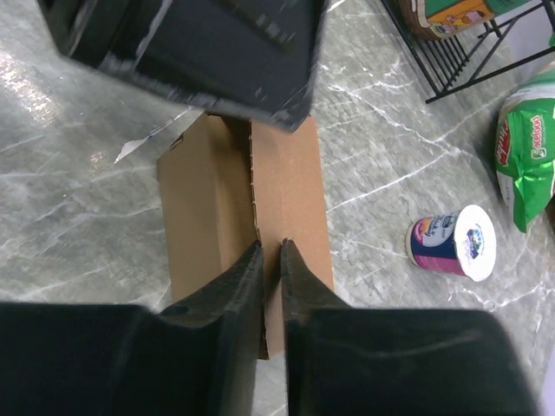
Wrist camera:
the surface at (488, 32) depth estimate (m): 0.49
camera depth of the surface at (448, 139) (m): 0.44
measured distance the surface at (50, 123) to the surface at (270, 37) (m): 0.18
